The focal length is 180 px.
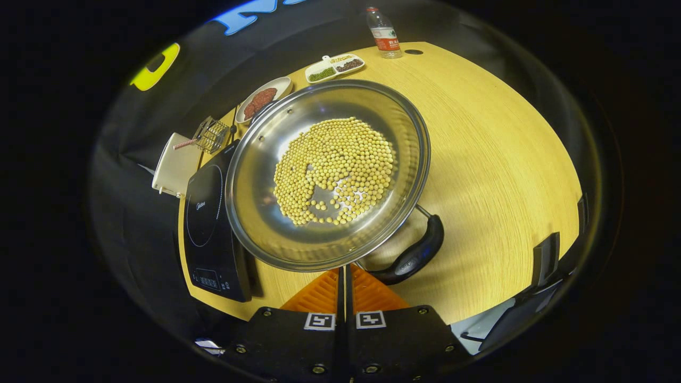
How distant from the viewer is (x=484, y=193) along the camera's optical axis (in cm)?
16.0

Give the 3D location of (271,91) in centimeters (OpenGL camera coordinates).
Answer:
(-21.8, 36.4, -39.7)

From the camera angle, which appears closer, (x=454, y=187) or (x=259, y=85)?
(x=454, y=187)

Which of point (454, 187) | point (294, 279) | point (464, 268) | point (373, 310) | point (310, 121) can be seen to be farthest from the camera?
point (310, 121)

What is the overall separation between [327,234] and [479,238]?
0.19 meters

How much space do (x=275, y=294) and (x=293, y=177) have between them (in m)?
0.21

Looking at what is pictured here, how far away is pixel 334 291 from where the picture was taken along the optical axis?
99mm

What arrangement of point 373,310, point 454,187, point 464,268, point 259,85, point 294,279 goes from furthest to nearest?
point 259,85 → point 294,279 → point 454,187 → point 464,268 → point 373,310

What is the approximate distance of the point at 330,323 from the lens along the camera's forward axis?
0.190 ft

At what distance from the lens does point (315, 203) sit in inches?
8.51

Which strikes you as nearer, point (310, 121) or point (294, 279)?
point (294, 279)

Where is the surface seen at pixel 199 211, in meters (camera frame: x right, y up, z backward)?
(-0.312, -0.040, -0.274)

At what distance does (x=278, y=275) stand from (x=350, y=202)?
16.7 centimetres

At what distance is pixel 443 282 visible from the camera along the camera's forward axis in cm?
14.8

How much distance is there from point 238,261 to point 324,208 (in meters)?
0.16

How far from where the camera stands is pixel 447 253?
0.522ft

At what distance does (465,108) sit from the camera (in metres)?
0.20

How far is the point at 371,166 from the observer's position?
0.660 ft

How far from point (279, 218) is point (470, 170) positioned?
26.9 centimetres

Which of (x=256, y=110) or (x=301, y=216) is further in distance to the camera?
(x=256, y=110)

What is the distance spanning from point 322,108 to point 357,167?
12.7 cm

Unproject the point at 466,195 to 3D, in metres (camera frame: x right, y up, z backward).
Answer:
(0.154, 0.000, -0.170)

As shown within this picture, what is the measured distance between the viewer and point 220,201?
249 mm
